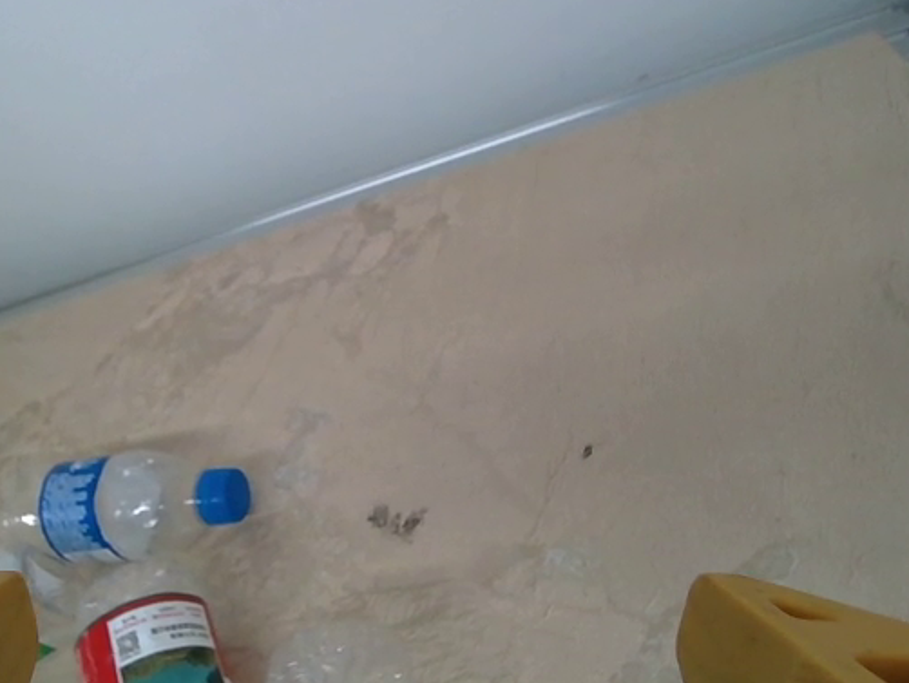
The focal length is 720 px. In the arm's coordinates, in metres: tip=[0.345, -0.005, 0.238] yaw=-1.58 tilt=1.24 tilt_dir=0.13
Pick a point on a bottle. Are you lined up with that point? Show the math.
Bottle: pixel (98, 508)
Where the gripper would land, going straight down: below the picture
Offset right in the picture ≈ -0.223 m
Offset up in the picture ≈ 0.158 m
Picture right, in the arm's axes = (cos(yaw), sin(yaw)) = (cos(-1.58), sin(-1.58)) = (-0.009, -1.000)
Picture up, in the arm's axes = (-sin(yaw), cos(yaw)) = (1.000, -0.009)
Move = offset right · picture right + offset up · picture up = -0.223 · (-0.009, -1.000) + 0.158 · (1.000, -0.009) = (0.160, 0.222) m
Target = tip + move = (0.345, -0.005) + (0.160, 0.222) = (0.505, 0.217) m
Distance to move = √(0.160² + 0.222²) = 0.274 m
Lined up (within 0.02 m)? 0.274 ≥ 0.02, so no
